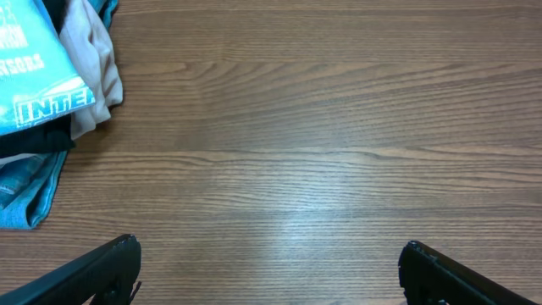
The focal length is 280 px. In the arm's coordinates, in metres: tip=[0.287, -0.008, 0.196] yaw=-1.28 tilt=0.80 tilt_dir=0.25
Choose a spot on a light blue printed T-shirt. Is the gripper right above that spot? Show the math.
Light blue printed T-shirt: pixel (44, 89)
Where the gripper would land: (263, 250)
Gap right in the image ~ -0.169 m
Gap up in the image ~ 0.113 m
Image right, in the arm's axes = (cos(yaw), sin(yaw)) = (cos(-1.28), sin(-1.28)) = (0.287, -0.958)
Image up, in the arm's axes = (-sin(yaw), cos(yaw)) = (0.958, 0.287)
Move = gap right * image right + gap up * image up = -0.169 * (0.287, -0.958) + 0.113 * (0.958, 0.287) = (0.060, 0.194) m
Target = tip + move = (0.287, -0.008) + (0.060, 0.194) = (0.347, 0.186) m
Length of the move = sqrt(0.060**2 + 0.194**2) = 0.203 m
Lined up (within 0.02 m)? 0.203 >= 0.02, so no
